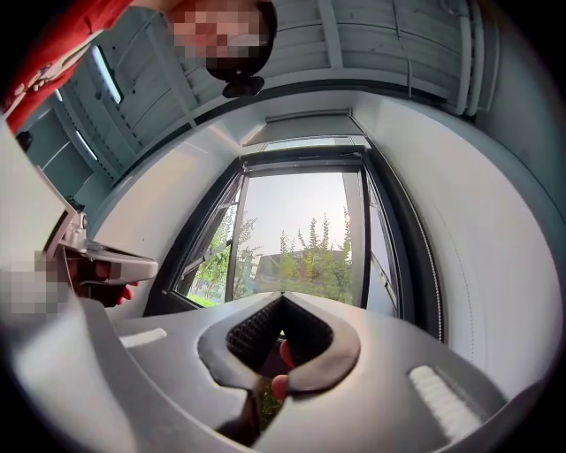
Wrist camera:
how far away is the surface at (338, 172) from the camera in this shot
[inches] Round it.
about 25 in
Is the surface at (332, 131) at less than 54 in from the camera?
yep
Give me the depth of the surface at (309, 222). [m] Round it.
about 0.64 m
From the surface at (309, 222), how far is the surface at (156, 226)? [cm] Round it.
about 61 cm
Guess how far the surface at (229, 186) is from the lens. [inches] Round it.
about 25 in
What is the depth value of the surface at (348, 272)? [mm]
about 541 mm
